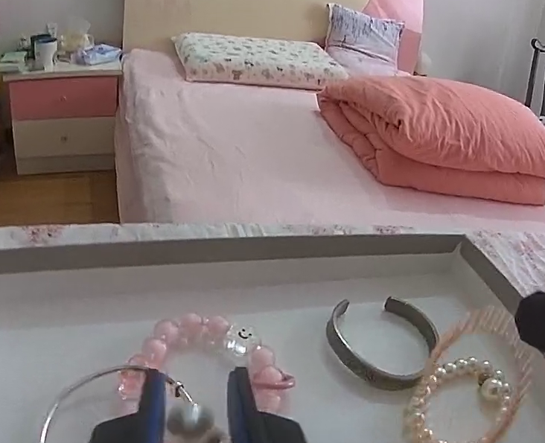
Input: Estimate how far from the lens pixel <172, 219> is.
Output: ~86.4 centimeters
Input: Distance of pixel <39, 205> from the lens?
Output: ~156.2 centimeters
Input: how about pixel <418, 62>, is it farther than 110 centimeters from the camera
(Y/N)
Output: Y
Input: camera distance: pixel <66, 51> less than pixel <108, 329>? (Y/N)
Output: N
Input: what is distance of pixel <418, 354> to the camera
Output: ~24.2 centimeters
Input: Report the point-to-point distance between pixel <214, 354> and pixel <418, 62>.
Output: ~243.9 centimeters
